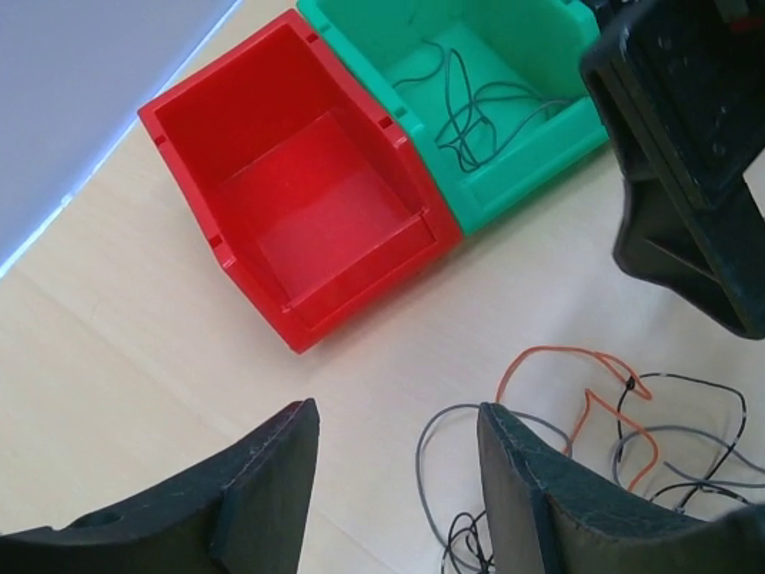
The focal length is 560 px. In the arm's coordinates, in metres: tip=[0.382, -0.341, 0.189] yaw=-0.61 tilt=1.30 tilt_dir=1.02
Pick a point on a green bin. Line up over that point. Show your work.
Green bin: pixel (543, 36)
Spot straight below the gripper: (478, 501)
Gap right in the image ≈ 0.062 m
Gap up in the image ≈ 0.267 m
Image right, in the arm's axes = (cos(yaw), sin(yaw)) = (cos(-0.61), sin(-0.61)) = (0.820, -0.573)
Image up, in the arm's axes = (-sin(yaw), cos(yaw)) = (0.573, 0.820)
Move = gap right × image right + gap up × image up = 0.062 × (0.820, -0.573) + 0.267 × (0.573, 0.820) = (0.204, 0.183) m
Goal = tip + move = (0.382, -0.341) + (0.204, 0.183) = (0.586, -0.158) m
Distance to move = √(0.204² + 0.183²) = 0.274 m
Already lined up (within 0.02 m)? 0.274 ≥ 0.02, so no
